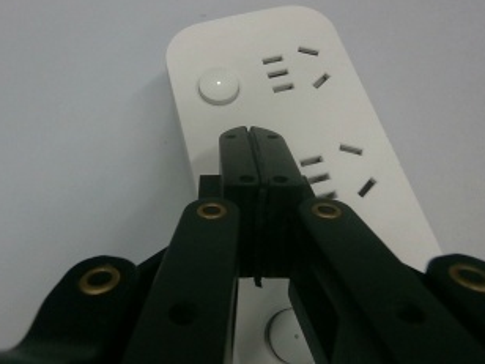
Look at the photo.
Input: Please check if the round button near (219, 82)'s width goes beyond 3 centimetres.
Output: no
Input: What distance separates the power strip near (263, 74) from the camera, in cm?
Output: 12.8 centimetres
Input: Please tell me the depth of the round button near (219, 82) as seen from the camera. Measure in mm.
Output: 125 millimetres
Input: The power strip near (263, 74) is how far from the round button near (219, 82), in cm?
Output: 1.7 centimetres
